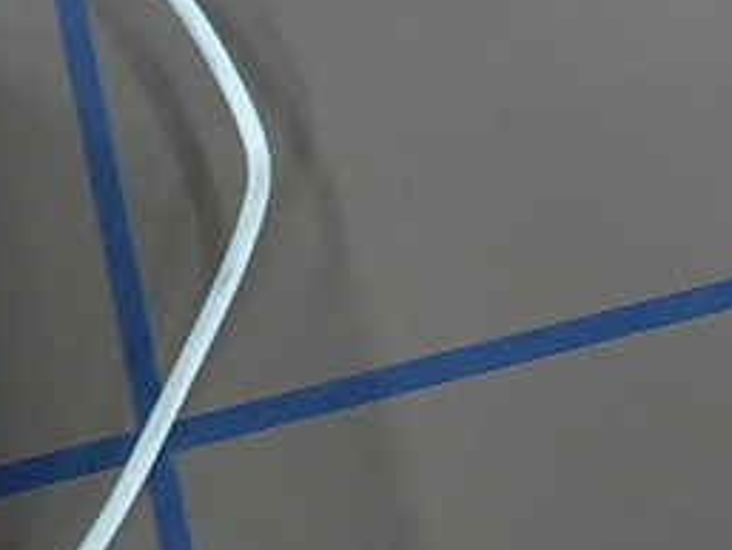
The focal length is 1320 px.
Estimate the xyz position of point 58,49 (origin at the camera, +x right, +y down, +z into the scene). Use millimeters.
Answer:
(-108, -79, 463)

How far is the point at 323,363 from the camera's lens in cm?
44.8

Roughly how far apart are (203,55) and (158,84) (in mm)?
19

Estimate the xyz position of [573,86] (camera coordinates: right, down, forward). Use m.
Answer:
(0.074, -0.067, 0.464)

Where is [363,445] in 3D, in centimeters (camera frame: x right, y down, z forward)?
(-0.1, 5.6, 44.4)

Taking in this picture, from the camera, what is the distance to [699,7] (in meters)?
0.469

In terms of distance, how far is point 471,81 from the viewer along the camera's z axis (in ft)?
1.521

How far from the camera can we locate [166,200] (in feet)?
1.495

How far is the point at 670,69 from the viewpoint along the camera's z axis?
465 mm

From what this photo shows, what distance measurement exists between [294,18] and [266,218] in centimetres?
7.3

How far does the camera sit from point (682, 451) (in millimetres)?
445

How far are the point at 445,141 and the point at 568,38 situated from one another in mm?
59

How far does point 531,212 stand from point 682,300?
0.060m

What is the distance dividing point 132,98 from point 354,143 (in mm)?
79

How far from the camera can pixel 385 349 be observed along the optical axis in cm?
44.9

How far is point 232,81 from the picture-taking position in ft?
1.436

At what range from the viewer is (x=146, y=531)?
43.8 cm

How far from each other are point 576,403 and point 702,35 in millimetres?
140
